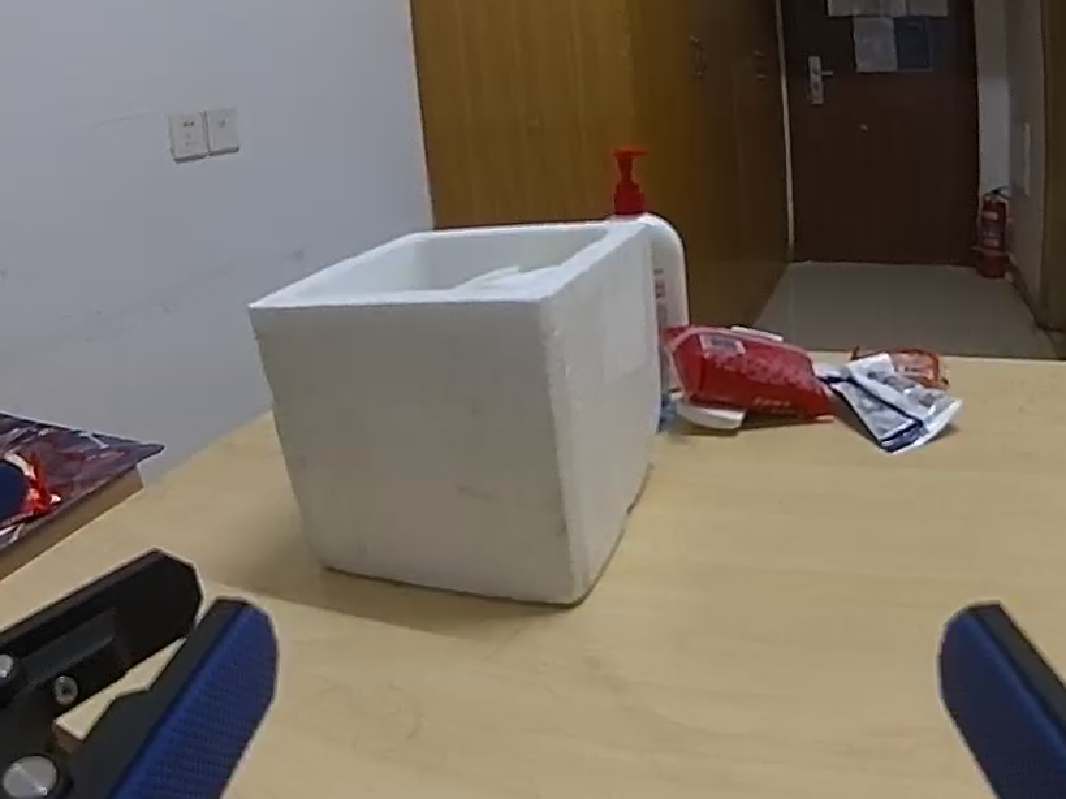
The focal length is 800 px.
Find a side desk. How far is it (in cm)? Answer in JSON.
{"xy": [70, 461], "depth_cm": 60.4}
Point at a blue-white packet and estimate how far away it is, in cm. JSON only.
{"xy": [901, 405], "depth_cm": 54.5}
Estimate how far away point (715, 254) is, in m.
2.578
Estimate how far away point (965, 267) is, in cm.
393.7
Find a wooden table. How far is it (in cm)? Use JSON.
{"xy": [802, 596], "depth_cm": 37.7}
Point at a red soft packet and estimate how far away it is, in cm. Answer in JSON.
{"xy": [746, 374], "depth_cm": 55.7}
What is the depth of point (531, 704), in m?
0.322
